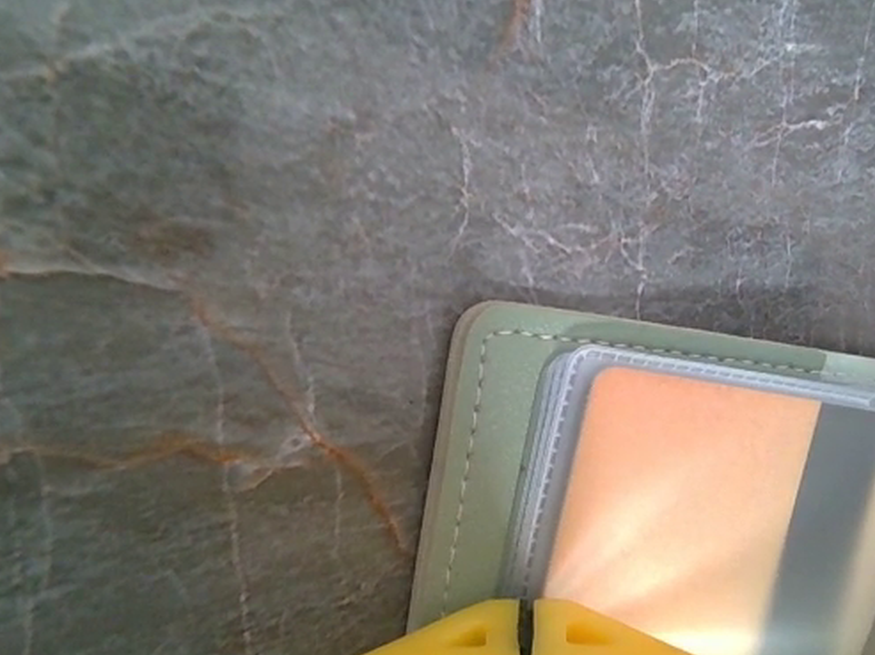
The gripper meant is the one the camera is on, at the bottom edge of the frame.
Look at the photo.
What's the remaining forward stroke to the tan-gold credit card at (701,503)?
~1.4 centimetres

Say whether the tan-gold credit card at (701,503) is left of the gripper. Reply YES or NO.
NO

